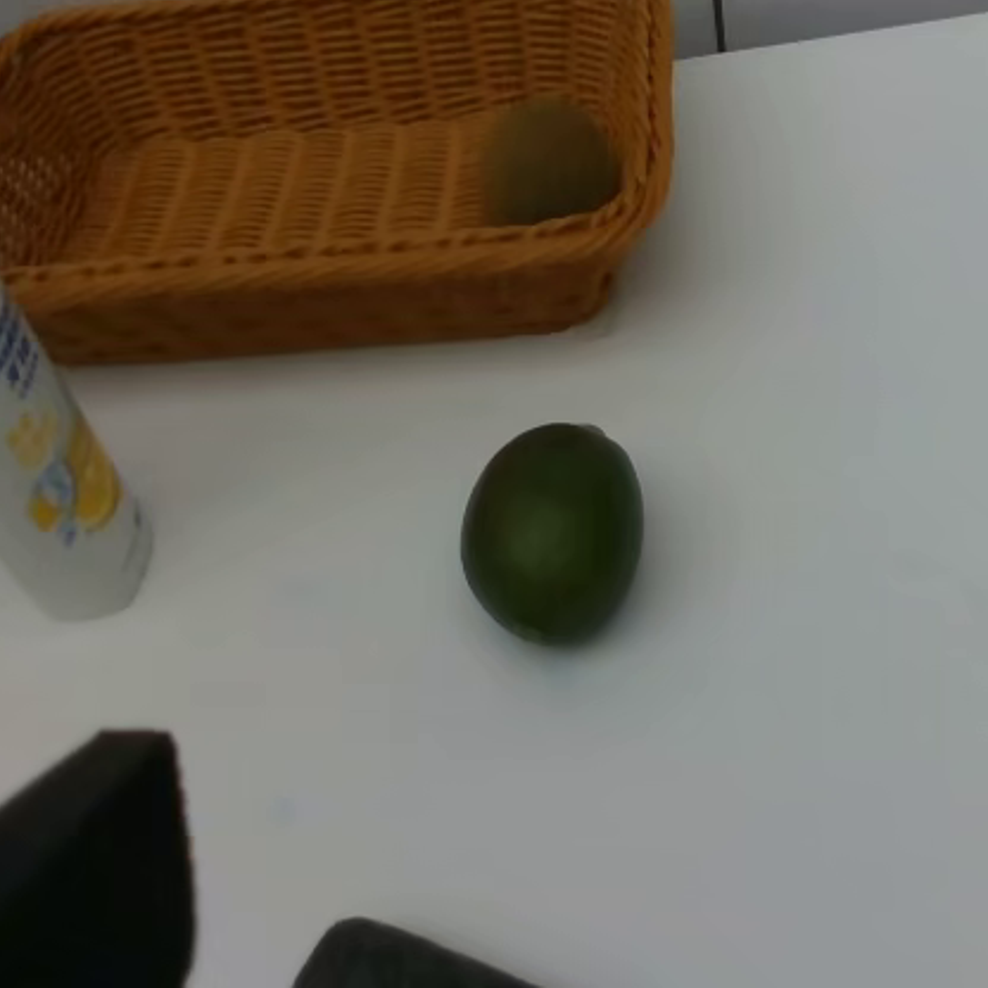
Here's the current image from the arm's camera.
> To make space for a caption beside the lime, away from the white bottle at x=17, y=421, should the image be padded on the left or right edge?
right
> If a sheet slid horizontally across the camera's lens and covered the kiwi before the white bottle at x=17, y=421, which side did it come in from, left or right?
right
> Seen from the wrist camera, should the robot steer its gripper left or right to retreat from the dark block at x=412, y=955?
right
